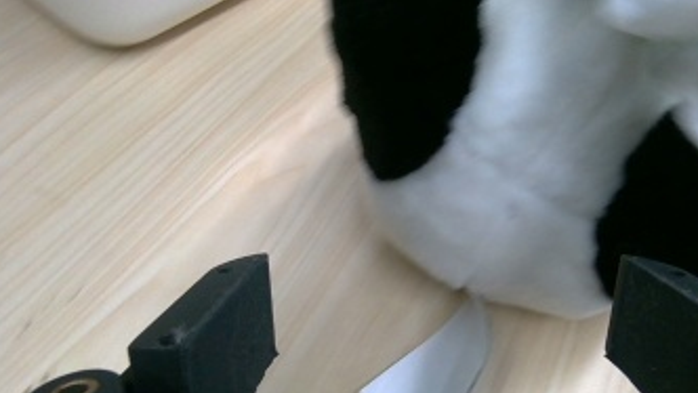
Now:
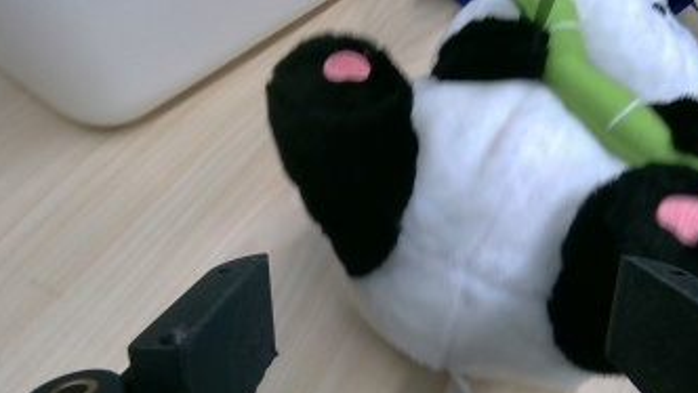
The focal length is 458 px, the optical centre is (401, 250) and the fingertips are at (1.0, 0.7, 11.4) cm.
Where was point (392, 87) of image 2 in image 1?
out of view
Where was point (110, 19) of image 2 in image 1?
out of view
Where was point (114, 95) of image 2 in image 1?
[126, 16]
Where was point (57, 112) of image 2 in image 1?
[69, 30]
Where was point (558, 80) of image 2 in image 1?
out of view
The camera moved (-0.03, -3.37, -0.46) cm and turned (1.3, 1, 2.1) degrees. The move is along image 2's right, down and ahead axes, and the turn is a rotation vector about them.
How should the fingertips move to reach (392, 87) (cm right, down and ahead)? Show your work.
Match in image 1: out of view, so can't triangulate
Estimated depth ≈ 13.8 cm
Right of the camera = (x − centre x) × depth / focal length = (392 − 401) × 13.8 / 458 = -0.3 cm
Down from the camera = (y − centre y) × depth / focal length = (87 − 250) × 13.8 / 458 = -4.9 cm
From the fingertips = (right, down, depth) − fingertips = (-0.3, -4.9, 13.8) − (1.0, 0.7, 11.4) = (-1.3, -5.6, 2.4) cm
Between the fingers? no
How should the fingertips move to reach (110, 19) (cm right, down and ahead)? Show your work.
Match in image 1: out of view, so can't triangulate
Estimated depth ≈ 21.8 cm
Right of the camera ≈ -14.0 cm
Down from the camera ≈ -11.1 cm
From the fingertips = (right, down, depth) − fingertips = (-14.0, -11.1, 21.8) − (1.0, 0.7, 11.4) = (-15.0, -11.8, 10.4) cm
Between the fingers? no
